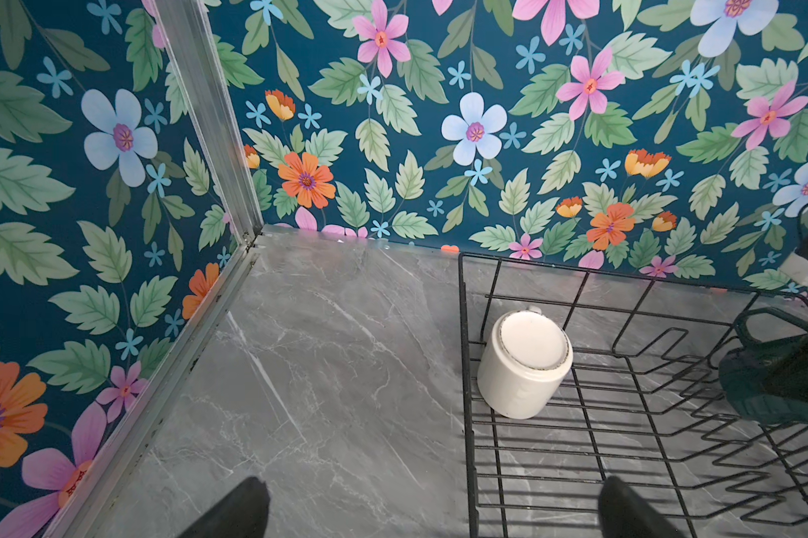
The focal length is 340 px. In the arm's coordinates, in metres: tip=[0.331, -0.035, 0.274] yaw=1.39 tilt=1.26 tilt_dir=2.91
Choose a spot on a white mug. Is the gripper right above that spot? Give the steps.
White mug: pixel (529, 354)
Spot straight below the gripper: below the image
Offset right in the image: about 0.111 m
Offset up in the image: about 0.168 m
Image right, in the arm's axes = (cos(yaw), sin(yaw)) = (cos(1.39), sin(1.39)) = (0.180, 0.984)
Image up, in the arm's axes = (-sin(yaw), cos(yaw)) = (-0.984, 0.180)
Move = offset right * image right + offset up * image up = 0.111 * (0.180, 0.984) + 0.168 * (-0.984, 0.180) = (-0.145, 0.139) m
Target = tip + move = (0.331, -0.035) + (-0.145, 0.139) = (0.186, 0.104) m
Distance to move = sqrt((-0.145)^2 + 0.139^2) = 0.201 m
Lined up (within 0.02 m)? 0.201 >= 0.02, so no
